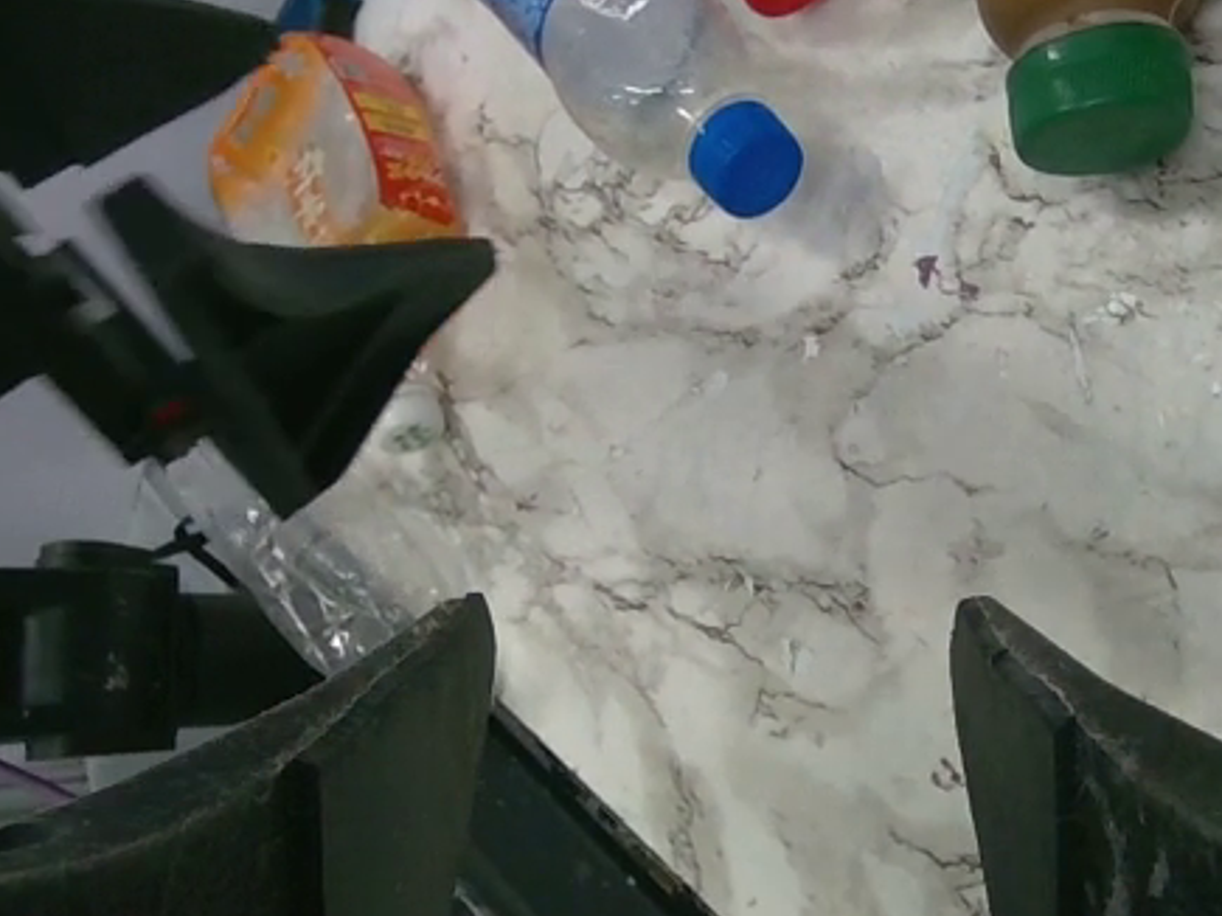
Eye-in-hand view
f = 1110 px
Could you tell me whether the blue cap would fit into a gap 2 inches wide? Answer yes or no.
yes
Taking depth into account, what's the distance between the blue cap at (743,147) and the blue-capped bottle at (630,35)? [inches] Leave out the unit.
2.5
Estimate the distance from the camera to the blue-capped bottle. [inches] Leave out the unit.
13.3
